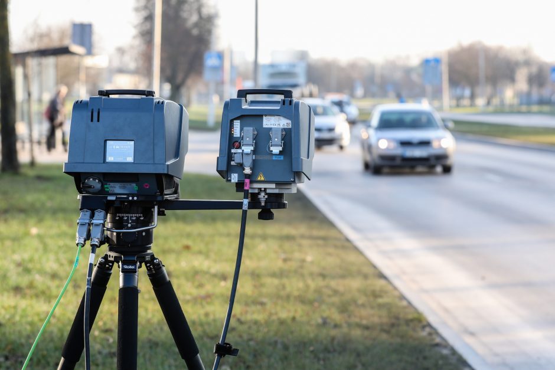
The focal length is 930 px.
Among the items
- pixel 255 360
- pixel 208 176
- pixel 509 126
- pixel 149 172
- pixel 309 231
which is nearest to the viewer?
pixel 149 172

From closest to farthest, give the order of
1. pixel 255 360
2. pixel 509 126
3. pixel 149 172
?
pixel 149 172 → pixel 255 360 → pixel 509 126

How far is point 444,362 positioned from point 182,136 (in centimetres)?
296

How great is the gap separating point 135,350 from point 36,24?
81.4 ft

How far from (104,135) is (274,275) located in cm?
530

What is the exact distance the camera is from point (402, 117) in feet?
73.1

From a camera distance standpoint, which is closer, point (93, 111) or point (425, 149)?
point (93, 111)

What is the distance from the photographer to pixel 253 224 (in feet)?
40.0

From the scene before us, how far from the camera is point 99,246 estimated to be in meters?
3.19

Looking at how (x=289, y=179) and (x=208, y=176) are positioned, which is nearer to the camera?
(x=289, y=179)

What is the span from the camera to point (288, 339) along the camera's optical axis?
5.97m

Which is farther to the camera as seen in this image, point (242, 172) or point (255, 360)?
point (255, 360)

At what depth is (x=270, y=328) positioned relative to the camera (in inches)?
245

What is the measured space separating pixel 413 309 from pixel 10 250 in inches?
163

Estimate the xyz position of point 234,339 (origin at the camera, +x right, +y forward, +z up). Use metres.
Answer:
(-0.28, 5.97, -0.99)

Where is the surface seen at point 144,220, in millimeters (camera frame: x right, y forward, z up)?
(-462, 3244, -126)

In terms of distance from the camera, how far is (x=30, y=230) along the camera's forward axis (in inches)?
411

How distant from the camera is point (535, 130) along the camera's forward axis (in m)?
44.5

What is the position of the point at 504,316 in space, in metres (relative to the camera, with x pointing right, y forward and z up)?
(1.77, 7.28, -1.02)

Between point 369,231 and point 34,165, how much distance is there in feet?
33.7

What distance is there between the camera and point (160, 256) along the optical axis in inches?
357

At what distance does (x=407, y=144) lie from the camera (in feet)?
68.9

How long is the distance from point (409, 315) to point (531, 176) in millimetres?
14630
